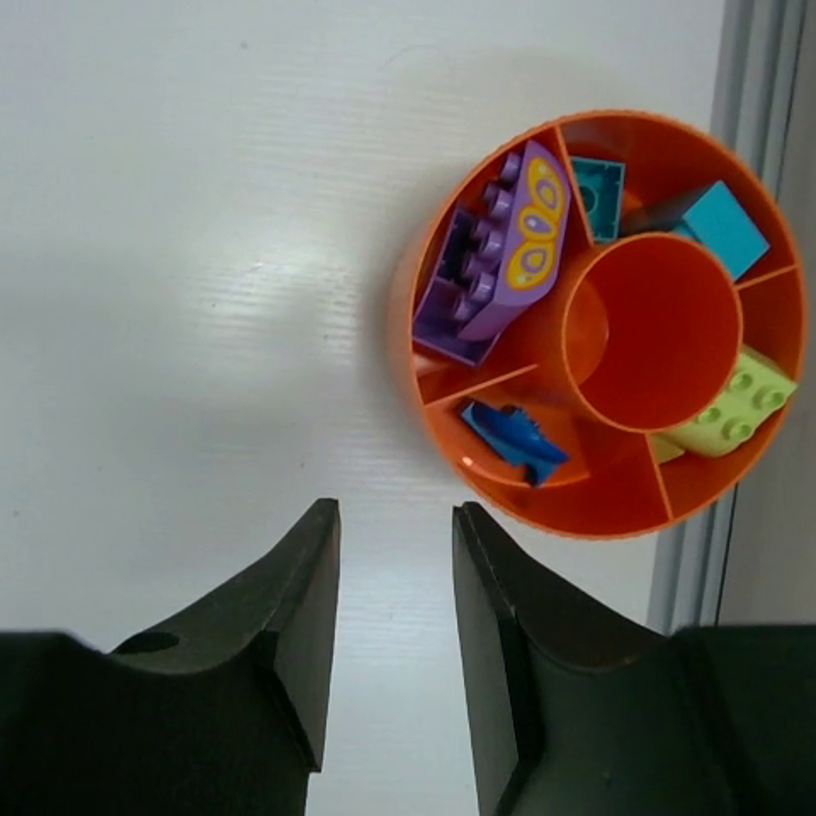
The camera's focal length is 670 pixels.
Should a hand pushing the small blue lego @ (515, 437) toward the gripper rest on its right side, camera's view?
yes
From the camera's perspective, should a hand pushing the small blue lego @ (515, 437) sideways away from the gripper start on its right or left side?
left
